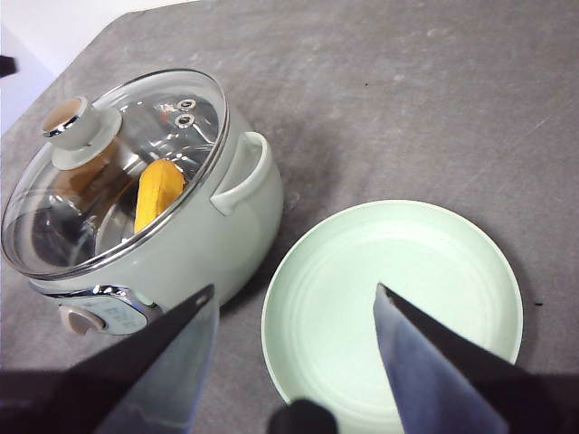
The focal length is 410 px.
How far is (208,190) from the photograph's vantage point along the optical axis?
312 mm

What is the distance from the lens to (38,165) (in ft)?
1.328

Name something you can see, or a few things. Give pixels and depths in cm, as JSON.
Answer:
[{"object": "shallow pale-green plate", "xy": [452, 271], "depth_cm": 33.0}, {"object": "stubby yellow corn", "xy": [158, 192], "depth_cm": 40.9}]

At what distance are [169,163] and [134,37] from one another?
62.3cm

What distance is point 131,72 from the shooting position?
0.806 meters

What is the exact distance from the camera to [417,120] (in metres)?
0.444

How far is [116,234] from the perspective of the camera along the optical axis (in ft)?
1.469

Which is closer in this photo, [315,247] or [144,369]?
[144,369]

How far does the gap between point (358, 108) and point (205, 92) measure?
19.4 centimetres

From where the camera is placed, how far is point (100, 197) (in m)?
0.439

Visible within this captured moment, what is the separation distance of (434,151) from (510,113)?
80 mm

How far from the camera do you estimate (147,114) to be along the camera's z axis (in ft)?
1.374

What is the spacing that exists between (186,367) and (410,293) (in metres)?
0.264

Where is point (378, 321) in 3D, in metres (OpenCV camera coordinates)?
(0.025, 0.032, 0.124)

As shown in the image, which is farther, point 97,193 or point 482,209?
point 97,193

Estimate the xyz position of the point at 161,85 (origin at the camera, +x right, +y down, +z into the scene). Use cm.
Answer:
(-13.5, -13.0, 40.9)

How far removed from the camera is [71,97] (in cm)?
85.5

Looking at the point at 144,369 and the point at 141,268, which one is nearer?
the point at 144,369
